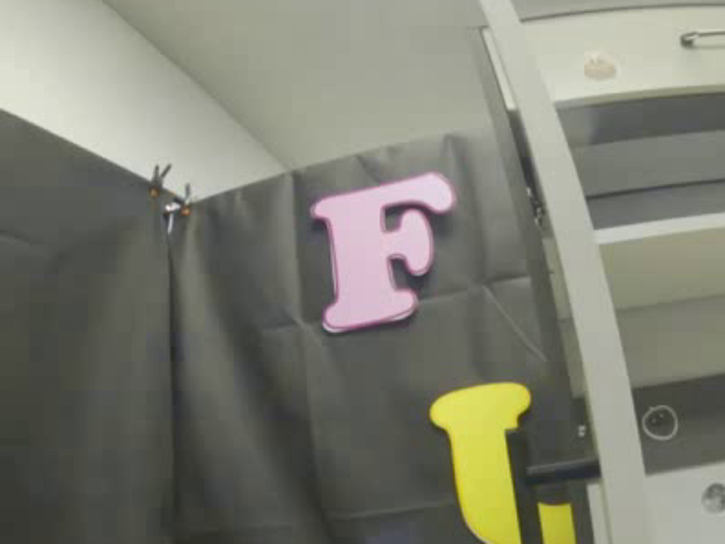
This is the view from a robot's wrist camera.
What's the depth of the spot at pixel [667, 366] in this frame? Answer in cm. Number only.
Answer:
50.6
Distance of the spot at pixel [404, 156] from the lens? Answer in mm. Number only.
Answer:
955
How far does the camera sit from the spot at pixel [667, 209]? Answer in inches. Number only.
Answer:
20.6
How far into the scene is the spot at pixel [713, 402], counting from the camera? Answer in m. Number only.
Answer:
0.479
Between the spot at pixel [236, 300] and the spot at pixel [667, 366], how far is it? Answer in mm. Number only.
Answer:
682
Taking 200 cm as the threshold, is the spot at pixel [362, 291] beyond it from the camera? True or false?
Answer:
false
